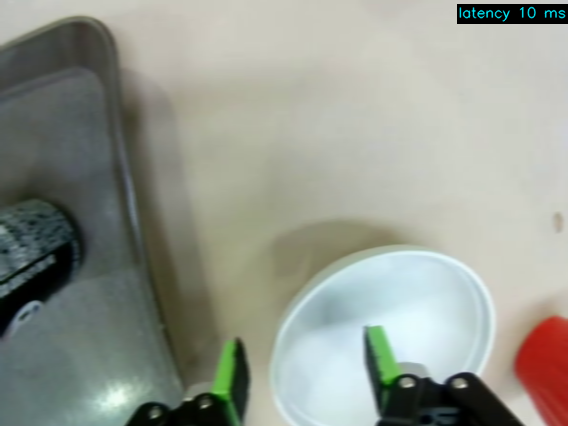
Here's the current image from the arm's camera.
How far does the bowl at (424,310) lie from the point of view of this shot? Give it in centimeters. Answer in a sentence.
The camera depth at the bowl at (424,310) is 17.6 centimetres.

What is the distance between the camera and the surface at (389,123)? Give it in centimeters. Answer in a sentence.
In this image, the depth of the surface at (389,123) is roughly 17.6 centimetres.

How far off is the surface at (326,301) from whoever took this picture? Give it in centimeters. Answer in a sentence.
In this image, the depth of the surface at (326,301) is roughly 17.1 centimetres.

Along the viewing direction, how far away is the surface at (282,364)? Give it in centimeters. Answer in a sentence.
The distance from the camera to the surface at (282,364) comes out to 16.7 centimetres.

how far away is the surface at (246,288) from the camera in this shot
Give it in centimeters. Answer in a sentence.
In camera coordinates, the surface at (246,288) has a depth of 17.9 centimetres.

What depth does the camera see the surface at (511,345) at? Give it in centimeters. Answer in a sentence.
The surface at (511,345) has a depth from the camera of 23.3 centimetres.

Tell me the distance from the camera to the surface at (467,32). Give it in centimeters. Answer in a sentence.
Looking through the camera, the surface at (467,32) is about 17.3 centimetres away.

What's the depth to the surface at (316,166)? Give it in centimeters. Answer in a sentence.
Measured from the camera, the surface at (316,166) is 17.4 centimetres away.

